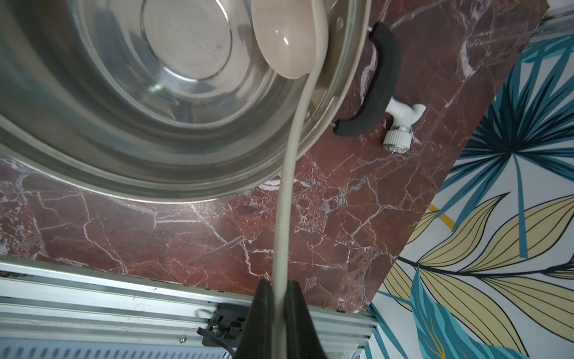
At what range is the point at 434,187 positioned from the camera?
0.433 m

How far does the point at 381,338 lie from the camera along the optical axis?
49.4 centimetres

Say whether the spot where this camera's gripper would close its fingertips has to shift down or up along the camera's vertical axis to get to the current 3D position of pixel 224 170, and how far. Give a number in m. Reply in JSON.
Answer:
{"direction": "up", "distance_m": 0.056}

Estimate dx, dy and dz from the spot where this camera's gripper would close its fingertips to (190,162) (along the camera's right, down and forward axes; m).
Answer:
(-0.080, -0.062, 0.080)

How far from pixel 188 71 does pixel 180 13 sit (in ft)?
0.167

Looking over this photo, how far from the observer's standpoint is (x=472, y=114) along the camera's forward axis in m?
0.407

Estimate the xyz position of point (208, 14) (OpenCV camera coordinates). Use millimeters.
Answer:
(-78, -160, 213)

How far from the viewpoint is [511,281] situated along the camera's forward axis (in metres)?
0.353

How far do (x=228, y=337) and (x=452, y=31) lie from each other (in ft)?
1.970

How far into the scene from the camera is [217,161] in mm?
180

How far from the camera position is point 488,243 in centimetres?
39.4

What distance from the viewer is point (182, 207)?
26.2 cm

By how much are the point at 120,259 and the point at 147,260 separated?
0.097ft

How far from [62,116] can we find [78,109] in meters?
0.017

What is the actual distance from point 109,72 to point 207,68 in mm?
93

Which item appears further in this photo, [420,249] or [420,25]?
[420,249]

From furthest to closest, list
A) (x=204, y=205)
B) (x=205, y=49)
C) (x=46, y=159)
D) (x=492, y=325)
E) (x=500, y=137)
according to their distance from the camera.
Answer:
(x=500, y=137)
(x=492, y=325)
(x=204, y=205)
(x=205, y=49)
(x=46, y=159)

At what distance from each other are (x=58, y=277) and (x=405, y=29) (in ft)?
1.804

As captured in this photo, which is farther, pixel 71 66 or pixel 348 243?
pixel 348 243

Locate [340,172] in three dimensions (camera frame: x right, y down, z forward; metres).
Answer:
(0.096, -0.006, 0.333)

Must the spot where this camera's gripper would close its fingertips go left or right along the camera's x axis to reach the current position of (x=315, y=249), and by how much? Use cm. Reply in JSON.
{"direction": "right", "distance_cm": 6.0}

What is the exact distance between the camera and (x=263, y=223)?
0.311m

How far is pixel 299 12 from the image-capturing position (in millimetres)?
174

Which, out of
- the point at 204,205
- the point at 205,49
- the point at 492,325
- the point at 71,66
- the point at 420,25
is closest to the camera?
the point at 71,66

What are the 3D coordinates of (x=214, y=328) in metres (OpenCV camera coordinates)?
(-0.107, 0.225, 0.319)

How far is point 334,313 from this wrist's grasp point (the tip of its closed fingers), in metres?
0.431

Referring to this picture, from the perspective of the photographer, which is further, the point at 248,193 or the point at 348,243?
the point at 348,243
